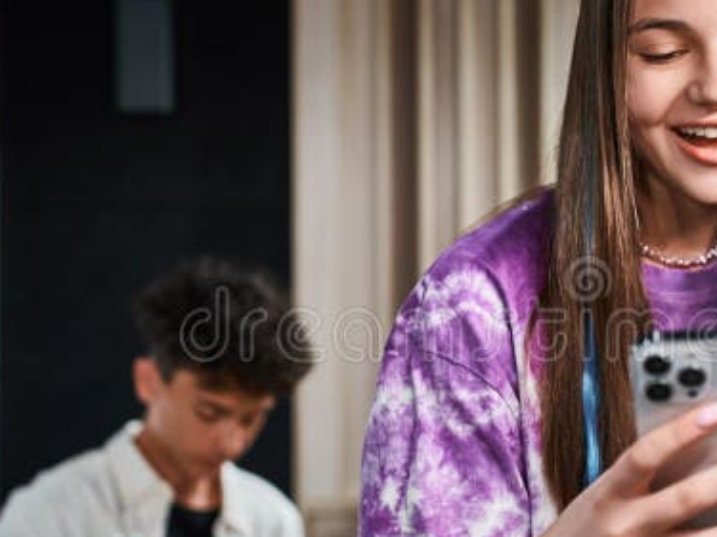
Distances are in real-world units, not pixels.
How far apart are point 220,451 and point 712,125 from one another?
98.0 inches

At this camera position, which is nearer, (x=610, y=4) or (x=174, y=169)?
(x=610, y=4)

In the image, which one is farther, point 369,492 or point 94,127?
point 94,127

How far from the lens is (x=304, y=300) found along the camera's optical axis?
3.47m

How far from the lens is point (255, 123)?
3.53 m

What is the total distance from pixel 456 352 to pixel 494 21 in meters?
2.65

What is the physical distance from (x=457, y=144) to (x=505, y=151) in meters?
0.12

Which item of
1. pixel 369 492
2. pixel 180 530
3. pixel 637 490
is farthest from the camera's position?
pixel 180 530

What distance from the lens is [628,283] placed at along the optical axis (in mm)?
1022

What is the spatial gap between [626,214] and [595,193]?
3 cm

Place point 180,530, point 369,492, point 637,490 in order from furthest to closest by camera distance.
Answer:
1. point 180,530
2. point 369,492
3. point 637,490

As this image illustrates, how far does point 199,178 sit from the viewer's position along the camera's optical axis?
11.5 feet

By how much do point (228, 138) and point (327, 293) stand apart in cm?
46

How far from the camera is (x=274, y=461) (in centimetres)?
345

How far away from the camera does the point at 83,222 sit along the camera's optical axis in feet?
11.5

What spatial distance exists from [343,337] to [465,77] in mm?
721

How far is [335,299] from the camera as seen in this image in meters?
3.48

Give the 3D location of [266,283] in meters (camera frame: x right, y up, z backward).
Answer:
(-0.22, -0.04, -3.48)

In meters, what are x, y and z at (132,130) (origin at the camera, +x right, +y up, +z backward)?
(-0.55, 0.34, -3.52)

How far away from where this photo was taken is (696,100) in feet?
3.36

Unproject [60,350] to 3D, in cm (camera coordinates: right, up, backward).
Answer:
(-72, -20, -347)

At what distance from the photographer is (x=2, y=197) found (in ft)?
11.5

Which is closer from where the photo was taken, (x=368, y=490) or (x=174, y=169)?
(x=368, y=490)
